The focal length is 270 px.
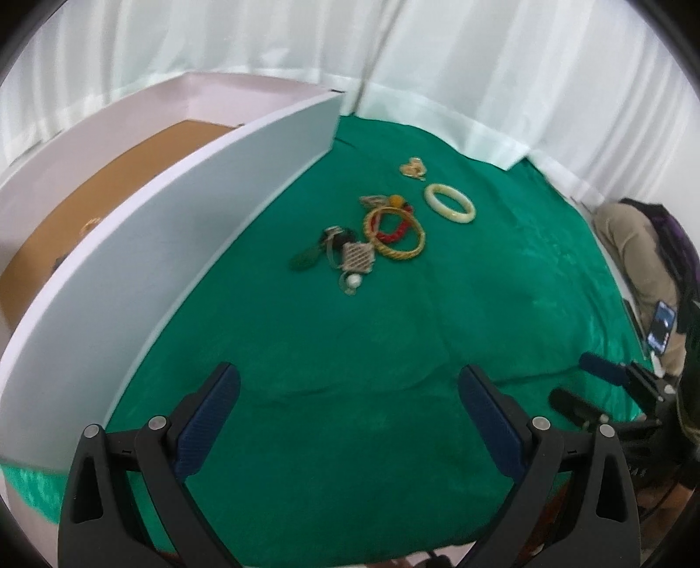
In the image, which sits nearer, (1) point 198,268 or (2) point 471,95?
(1) point 198,268

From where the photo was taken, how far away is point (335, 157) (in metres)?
0.357

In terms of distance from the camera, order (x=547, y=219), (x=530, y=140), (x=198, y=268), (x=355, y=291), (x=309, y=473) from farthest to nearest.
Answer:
(x=530, y=140) → (x=547, y=219) → (x=355, y=291) → (x=198, y=268) → (x=309, y=473)

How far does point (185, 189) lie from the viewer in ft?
0.428

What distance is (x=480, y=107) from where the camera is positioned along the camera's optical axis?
0.429 m

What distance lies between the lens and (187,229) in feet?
0.497

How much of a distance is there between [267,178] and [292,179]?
0.229 feet

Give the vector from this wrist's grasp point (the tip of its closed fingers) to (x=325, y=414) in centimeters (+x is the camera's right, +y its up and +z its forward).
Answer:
(-1.3, -4.5, 2.8)

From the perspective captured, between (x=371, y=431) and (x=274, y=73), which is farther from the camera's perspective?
(x=274, y=73)

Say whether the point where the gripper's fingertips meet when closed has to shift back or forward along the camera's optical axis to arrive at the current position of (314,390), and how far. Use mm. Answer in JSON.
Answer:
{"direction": "forward", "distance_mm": 36}

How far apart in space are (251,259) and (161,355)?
10.9cm

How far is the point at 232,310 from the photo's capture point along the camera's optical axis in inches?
7.39

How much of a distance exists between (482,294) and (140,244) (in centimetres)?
29.2

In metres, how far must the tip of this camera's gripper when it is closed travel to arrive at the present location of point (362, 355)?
0.062

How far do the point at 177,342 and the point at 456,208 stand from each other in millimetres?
368

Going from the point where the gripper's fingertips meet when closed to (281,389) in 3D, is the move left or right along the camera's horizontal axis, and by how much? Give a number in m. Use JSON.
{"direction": "left", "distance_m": 0.042}

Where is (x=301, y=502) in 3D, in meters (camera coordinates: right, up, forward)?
(-0.027, -0.126, 0.121)

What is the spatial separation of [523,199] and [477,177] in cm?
14.2

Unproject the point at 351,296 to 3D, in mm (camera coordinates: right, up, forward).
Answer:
(4, -5, 220)

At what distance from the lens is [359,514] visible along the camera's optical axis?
0.399 feet

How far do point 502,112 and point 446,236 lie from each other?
0.424 metres

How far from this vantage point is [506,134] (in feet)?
1.543

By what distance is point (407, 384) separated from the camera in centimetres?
18.1

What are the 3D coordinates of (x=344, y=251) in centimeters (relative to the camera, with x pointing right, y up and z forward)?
(-0.2, 3.4, 23.6)

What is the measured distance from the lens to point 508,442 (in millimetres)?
62

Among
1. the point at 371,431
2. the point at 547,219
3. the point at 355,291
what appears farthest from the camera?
the point at 547,219

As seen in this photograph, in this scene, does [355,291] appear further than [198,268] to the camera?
Yes
